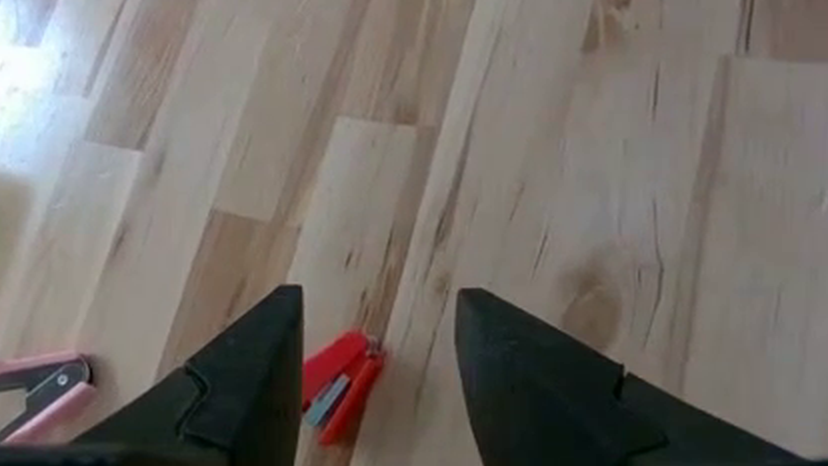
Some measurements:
Does dragging the pink stapler remover rightward take it away from the middle of the image?
Answer:
no
Shifting the gripper to the camera's left: is that moving closer to the pink stapler remover?
Answer:
yes
